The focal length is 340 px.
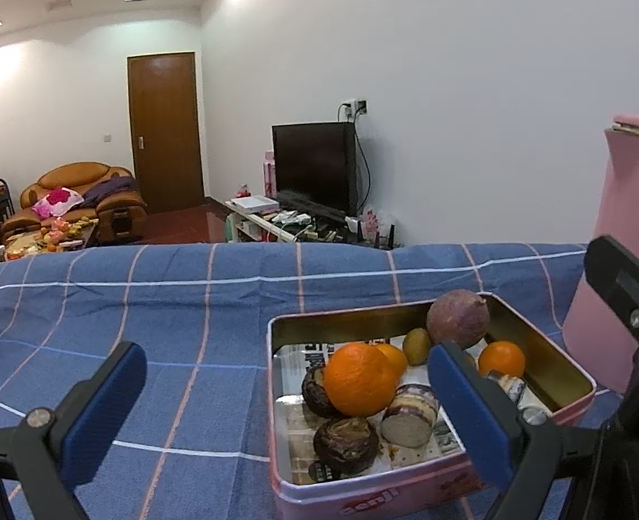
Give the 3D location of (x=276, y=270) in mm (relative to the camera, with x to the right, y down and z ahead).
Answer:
(-42, 10, 327)

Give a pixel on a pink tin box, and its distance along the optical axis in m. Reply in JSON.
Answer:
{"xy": [368, 505], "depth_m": 0.128}

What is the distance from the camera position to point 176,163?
3.96 metres

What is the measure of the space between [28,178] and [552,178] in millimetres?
4682

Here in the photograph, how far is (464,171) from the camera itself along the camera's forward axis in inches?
46.33

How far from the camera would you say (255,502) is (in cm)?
15.2

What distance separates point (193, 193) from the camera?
421.1cm

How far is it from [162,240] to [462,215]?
2748mm

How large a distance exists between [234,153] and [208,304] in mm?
3220

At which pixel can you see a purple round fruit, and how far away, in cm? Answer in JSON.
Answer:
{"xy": [458, 325], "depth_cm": 23.2}

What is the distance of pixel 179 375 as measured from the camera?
25.1cm

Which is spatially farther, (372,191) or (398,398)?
(372,191)

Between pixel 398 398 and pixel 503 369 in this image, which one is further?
pixel 503 369

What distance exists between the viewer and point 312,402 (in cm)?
21.6

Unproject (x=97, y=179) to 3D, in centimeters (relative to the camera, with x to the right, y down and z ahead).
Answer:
(-245.4, -88.2, 313.9)

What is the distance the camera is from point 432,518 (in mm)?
138

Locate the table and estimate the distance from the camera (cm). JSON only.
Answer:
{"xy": [128, 301], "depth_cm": 30.8}

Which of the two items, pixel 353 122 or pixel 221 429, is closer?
pixel 221 429

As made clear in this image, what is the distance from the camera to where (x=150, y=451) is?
17.6 cm

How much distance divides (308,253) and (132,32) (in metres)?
4.57
